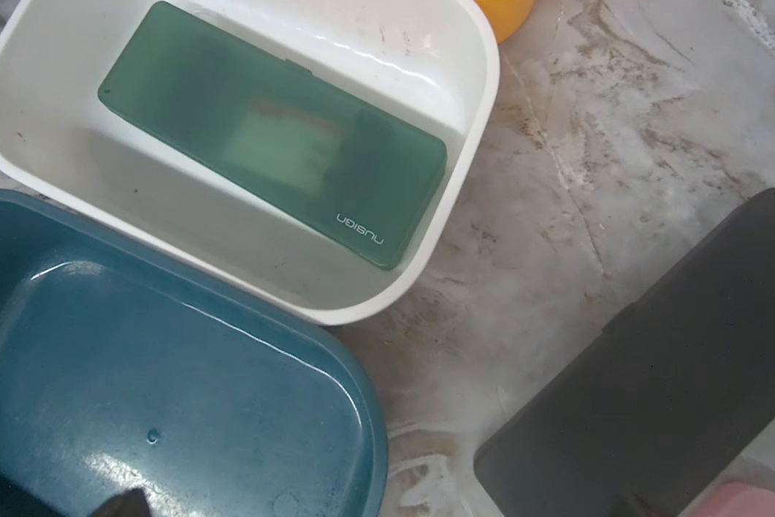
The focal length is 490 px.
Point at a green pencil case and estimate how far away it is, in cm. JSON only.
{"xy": [340, 163], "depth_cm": 25.9}
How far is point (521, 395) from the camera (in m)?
0.25
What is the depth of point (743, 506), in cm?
21.6
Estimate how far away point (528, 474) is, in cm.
21.8
